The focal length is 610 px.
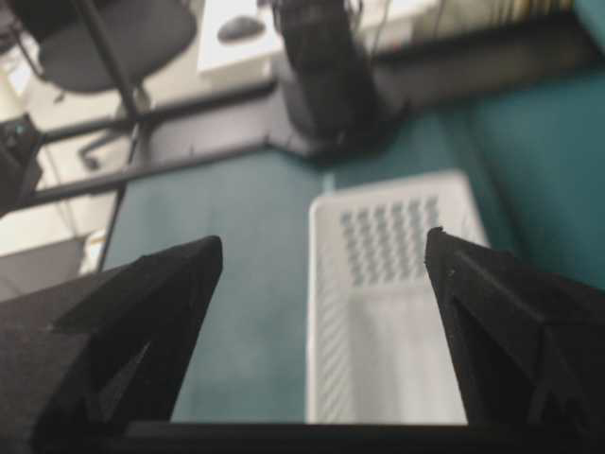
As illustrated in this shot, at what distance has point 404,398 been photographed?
0.52 metres

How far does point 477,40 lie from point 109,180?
0.57 meters

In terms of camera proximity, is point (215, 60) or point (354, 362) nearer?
point (354, 362)

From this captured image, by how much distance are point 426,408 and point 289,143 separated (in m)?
0.42

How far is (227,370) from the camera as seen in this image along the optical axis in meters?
0.59

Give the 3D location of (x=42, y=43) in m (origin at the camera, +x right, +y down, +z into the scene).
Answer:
(-0.743, -0.559, 1.776)

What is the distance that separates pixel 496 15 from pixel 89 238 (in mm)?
693

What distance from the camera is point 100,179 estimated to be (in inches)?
33.84

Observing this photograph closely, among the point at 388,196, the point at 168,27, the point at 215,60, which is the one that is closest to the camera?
the point at 388,196

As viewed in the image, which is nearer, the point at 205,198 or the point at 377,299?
the point at 377,299

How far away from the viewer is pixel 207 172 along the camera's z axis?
2.682ft

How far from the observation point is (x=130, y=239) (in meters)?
0.75

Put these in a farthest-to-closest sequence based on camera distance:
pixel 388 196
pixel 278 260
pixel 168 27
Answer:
1. pixel 168 27
2. pixel 278 260
3. pixel 388 196

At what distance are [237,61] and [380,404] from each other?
776 mm

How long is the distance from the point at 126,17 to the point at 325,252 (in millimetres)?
1445

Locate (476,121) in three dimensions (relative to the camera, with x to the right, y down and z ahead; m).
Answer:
(0.225, -0.142, 0.757)

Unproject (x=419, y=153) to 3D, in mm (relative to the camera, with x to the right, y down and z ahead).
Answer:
(150, -100, 743)

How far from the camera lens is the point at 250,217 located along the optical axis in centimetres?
74.0

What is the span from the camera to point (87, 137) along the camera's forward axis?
964 mm

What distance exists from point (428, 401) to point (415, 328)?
0.246 ft

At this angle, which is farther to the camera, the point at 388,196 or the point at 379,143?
the point at 379,143

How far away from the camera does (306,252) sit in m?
0.68

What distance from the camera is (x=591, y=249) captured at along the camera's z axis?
57.4 centimetres
